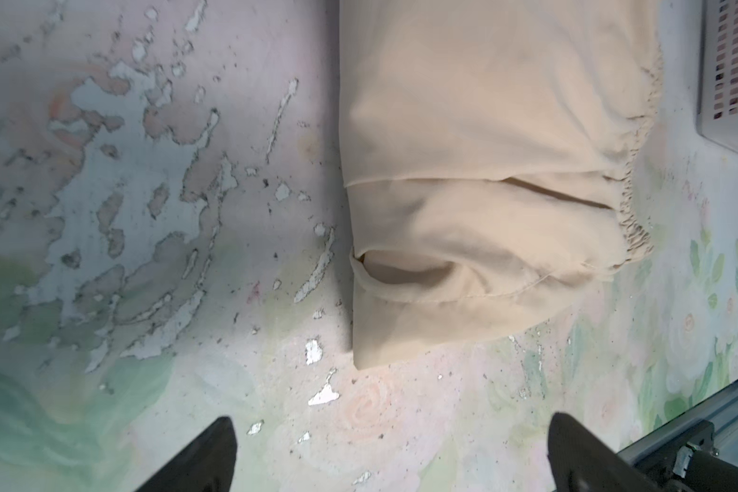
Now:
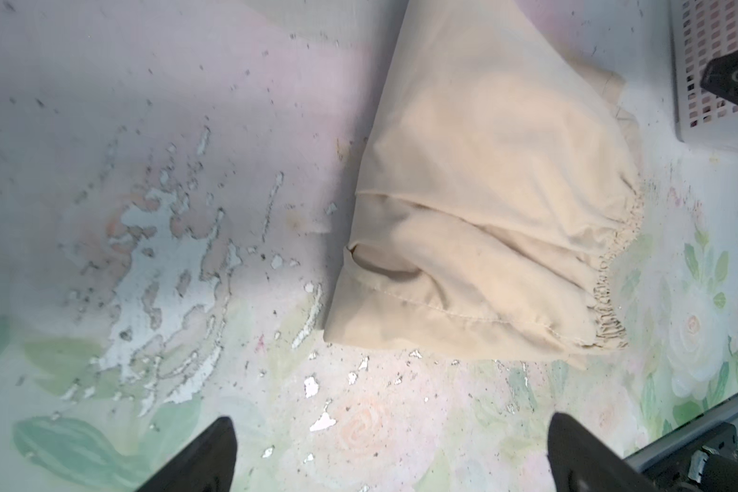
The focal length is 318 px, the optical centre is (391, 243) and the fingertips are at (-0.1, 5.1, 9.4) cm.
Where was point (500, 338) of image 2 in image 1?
[544, 298]
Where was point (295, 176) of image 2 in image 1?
[312, 88]
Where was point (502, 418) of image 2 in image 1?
[514, 403]
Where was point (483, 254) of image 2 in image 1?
[515, 213]
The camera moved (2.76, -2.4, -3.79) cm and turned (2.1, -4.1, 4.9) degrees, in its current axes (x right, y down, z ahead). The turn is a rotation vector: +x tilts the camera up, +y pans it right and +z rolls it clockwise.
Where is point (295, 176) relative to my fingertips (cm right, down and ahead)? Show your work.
In image 1: (312, 88)
Lens distortion: small
Without the rotation = (312, 88) rotated by (-2.1, 4.1, -4.9) degrees = (325, 111)
Disparity in y = 111 - 176 = -65 px
Pixels from centre = 111 - 243 = -132 px
Depth = (focal length × move down - pixels from centre × move ahead) / disparity = (318 × (-2.4) - (-132) × (-3.79)) / (-65) = (-763.2 - 500.28) / (-65) = -1263.48 / (-65) = 19.4 cm
Right of the camera ≈ -5.9 cm
Down from the camera ≈ -3.8 cm
Offset = (right, down, depth) - fingertips = (-5.9, -3.8, 19.4) - (-0.1, 5.1, 9.4) = (-5.8, -8.9, 10.0) cm
Between the fingers? no
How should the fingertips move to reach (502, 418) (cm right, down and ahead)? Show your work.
In image 1: (514, 403)
Lens distortion: small
Without the rotation = (514, 403) rotated by (-2.1, 4.1, -4.9) degrees = (558, 411)
Disparity in x = 558 - 502 = 56 px
Pixels from centre = 558 - 391 = 167 px
Depth = (focal length × move right - pixels from centre × move ahead) / disparity = (318 × 2.76 - 167 × (-3.79)) / 56 = (877.68 - (-632.93)) / 56 = 1510.61 / 56 = 27.0 cm
Right of the camera ≈ 9.5 cm
Down from the camera ≈ 13.8 cm
Offset = (right, down, depth) - fingertips = (9.5, 13.8, 27.0) - (-0.1, 5.1, 9.4) = (9.6, 8.7, 17.6) cm
Between the fingers? no
